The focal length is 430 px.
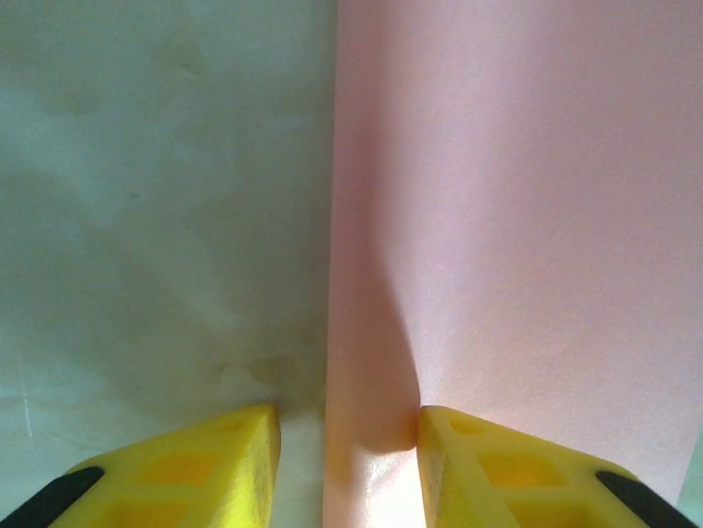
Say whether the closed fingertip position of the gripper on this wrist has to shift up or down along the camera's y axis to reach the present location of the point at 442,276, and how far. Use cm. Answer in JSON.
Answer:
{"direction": "up", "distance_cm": 3.2}

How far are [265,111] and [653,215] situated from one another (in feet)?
0.277

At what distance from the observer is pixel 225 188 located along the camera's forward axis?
7.8 centimetres

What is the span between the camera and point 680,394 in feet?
0.359

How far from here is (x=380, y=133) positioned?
0.078 meters

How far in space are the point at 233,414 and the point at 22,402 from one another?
0.139 feet

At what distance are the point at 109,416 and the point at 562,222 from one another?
102mm

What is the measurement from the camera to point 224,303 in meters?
0.085

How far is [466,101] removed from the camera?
0.078 meters

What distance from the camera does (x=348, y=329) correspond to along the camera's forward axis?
0.089 m

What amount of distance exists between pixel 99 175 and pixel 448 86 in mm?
63

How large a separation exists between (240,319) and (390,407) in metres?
0.039

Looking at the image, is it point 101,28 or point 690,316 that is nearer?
point 101,28

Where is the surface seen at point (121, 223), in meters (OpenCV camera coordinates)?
(-0.040, -0.008, 0.077)

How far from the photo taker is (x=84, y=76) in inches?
2.74

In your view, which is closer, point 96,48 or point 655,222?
point 96,48

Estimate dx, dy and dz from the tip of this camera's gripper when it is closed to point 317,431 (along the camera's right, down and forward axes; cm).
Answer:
(-0.7, 0.3, 0.3)

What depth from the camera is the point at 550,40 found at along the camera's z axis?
7.8 cm

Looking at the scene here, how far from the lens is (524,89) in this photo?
3.13 inches

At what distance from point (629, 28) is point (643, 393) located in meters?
0.084

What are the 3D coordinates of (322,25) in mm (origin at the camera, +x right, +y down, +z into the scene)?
(-4, -41, 73)

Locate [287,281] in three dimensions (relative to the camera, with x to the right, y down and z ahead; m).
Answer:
(-0.011, 0.003, 0.085)

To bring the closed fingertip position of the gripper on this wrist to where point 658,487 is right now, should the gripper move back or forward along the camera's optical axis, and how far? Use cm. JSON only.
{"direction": "forward", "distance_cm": 2.4}

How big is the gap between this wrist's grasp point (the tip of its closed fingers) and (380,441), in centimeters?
1.1

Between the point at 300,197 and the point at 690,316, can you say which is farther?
the point at 690,316
